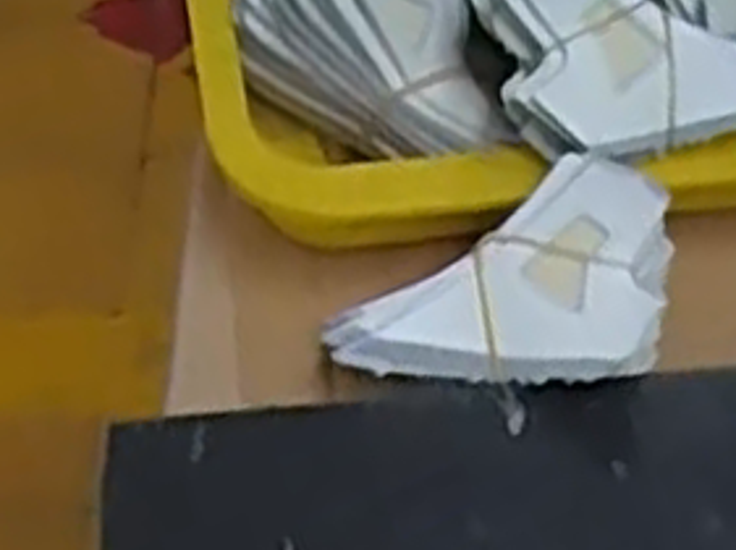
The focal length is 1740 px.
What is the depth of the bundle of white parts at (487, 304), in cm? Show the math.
Opposite edges: (320, 334), (665, 308)
Actual size ≈ 9.3 cm
Apparent size = √((665 - 320)² + (334 - 308)²) = 346 px
Distance = focal length × actual size / apparent size = 1740 × 9.3 / 346 = 46.8 cm
